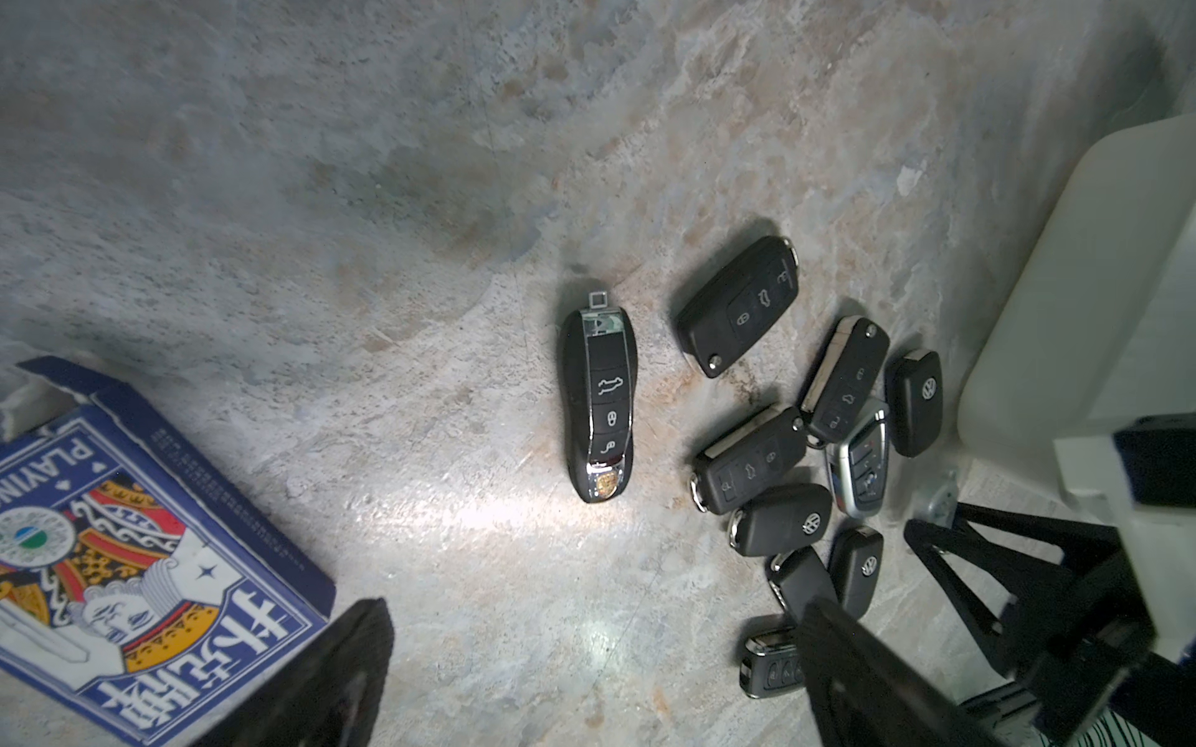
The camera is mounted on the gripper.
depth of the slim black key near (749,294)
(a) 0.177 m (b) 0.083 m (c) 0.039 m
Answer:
a
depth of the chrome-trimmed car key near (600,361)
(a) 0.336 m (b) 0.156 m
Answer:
b
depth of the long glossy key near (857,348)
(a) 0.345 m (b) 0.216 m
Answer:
b
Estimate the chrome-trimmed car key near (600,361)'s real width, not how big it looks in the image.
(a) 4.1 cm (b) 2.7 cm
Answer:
b
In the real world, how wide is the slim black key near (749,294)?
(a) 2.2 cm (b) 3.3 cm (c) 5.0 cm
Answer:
b
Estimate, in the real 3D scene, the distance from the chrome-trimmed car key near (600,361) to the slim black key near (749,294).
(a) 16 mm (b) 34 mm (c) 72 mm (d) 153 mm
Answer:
c
